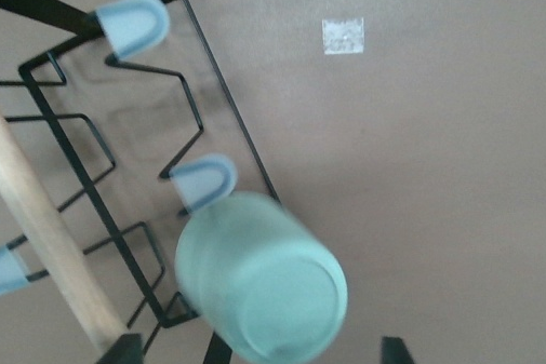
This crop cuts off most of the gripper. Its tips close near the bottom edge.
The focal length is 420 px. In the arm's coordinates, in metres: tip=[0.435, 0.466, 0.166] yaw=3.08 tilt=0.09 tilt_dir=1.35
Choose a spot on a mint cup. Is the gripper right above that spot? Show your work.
Mint cup: at (261, 282)
Spot straight below the gripper: (268, 330)
Offset right in the picture ≈ -0.003 m
Offset up in the picture ≈ 0.020 m
Picture right, in the arm's axes = (cos(yaw), sin(yaw)) = (cos(3.08), sin(3.08)) = (-0.998, 0.062)
Picture up, in the arm's axes = (-sin(yaw), cos(yaw)) = (-0.062, -0.998)
Move = offset right × picture right + offset up × picture up = -0.003 × (-0.998, 0.062) + 0.020 × (-0.062, -0.998) = (0.002, -0.020) m
Goal = tip + move = (0.435, 0.466) + (0.002, -0.020) = (0.437, 0.446) m
Length of the move = √(0.002² + (-0.020)²) = 0.02010 m
Lined up (within 0.02 m)? 0.02010 ≥ 0.02, so no
